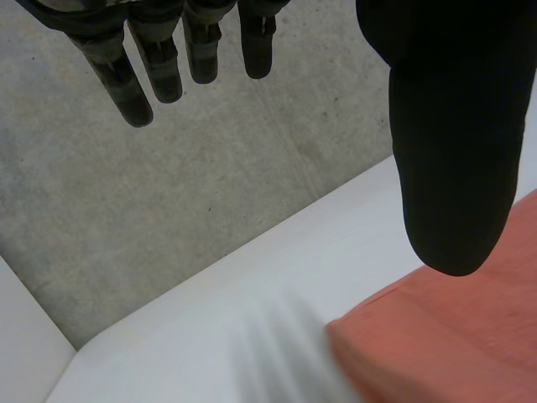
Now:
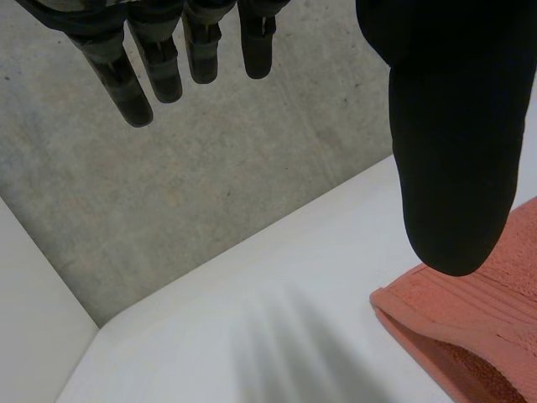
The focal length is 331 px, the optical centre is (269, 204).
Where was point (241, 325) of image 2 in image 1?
[219, 347]
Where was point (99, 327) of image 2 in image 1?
[76, 349]
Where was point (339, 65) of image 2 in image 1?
[318, 80]
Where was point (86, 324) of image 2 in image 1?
[62, 347]
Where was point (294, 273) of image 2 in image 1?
[273, 291]
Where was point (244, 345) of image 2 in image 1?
[221, 369]
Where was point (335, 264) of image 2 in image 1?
[314, 282]
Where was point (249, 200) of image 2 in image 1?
[231, 215]
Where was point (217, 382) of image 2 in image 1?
out of view
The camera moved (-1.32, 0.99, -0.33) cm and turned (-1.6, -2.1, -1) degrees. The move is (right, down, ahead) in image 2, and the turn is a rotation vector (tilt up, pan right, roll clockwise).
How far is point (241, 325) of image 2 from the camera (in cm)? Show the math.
Match in image 1: (219, 347)
Lens distortion: small
Without the rotation = (219, 347) rotated by (1.6, 2.1, 1) degrees = (229, 335)
Parallax in x = 229 - 241 = -12 px
Pixels from centre = 229 - 269 = -40 px
Depth = (focal length × move right - pixels from centre × move ahead) / parallax = (331 × (-1.32) - (-40) × (-0.33)) / (-12) = (-436.92 - 13.2) / (-12) = -450.12 / (-12) = 37.5 cm
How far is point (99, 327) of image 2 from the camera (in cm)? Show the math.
Match in image 1: (76, 349)
Lens distortion: small
Without the rotation = (76, 349) rotated by (1.6, 2.1, 1) degrees = (92, 332)
Parallax in x = 92 - 99 = -7 px, too small to triangulate
Estimated depth ≈ 66.2 cm
